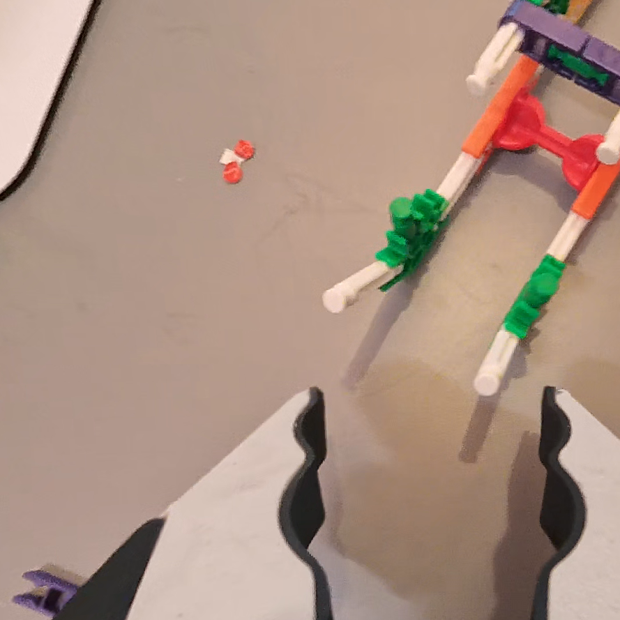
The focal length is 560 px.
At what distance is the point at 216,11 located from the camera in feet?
0.76

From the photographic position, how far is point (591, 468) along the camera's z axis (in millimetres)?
90

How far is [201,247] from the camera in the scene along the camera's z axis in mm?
206

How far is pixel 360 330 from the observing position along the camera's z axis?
7.25 inches

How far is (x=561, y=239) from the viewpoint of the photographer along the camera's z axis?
0.17m

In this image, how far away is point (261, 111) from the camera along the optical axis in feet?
0.71
